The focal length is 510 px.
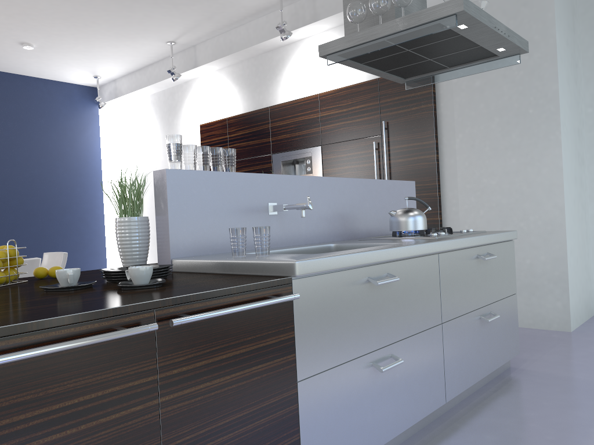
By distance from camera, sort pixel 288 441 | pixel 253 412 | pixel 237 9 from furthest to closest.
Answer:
pixel 237 9 > pixel 288 441 > pixel 253 412

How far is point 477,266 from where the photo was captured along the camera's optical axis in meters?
2.93

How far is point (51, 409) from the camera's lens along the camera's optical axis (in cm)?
115

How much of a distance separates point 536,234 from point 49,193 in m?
7.03

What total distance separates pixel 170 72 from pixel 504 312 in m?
5.31

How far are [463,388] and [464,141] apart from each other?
2.76 meters

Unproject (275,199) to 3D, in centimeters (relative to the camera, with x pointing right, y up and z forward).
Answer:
(-11, 12, 273)

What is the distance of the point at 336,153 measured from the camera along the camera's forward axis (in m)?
5.77

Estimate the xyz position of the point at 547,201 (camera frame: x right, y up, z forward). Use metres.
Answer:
(2.14, 0.18, 4.38)

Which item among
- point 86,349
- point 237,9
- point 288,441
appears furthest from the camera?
point 237,9

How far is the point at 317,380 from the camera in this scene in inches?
72.4

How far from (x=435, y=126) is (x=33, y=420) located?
4.54 m

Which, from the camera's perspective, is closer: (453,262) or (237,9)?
(453,262)

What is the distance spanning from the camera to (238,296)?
1.58 metres

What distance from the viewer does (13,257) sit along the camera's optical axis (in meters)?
2.01

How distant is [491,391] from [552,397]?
32 cm

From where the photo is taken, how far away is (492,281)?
3102 mm

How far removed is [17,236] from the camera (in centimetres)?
773

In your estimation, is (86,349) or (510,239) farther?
(510,239)

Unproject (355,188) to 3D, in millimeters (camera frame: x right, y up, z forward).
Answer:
(372, 220, 3284)

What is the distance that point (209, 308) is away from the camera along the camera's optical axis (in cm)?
149

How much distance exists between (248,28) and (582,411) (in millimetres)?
5366
